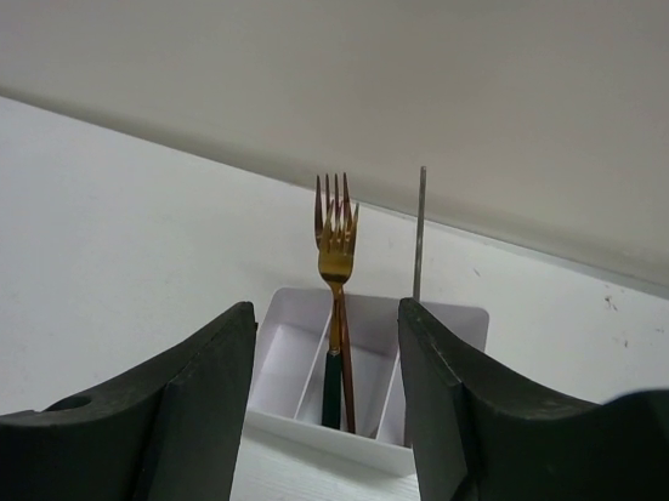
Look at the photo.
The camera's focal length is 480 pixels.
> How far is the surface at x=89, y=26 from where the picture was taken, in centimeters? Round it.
42 centimeters.
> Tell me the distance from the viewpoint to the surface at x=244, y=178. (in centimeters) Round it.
50 centimeters.
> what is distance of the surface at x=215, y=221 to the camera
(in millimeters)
471 millimeters.
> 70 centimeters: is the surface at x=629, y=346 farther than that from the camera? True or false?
False.
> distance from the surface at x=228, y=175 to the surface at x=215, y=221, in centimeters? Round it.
6 centimeters.
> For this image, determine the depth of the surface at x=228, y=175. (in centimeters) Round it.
50 centimeters.
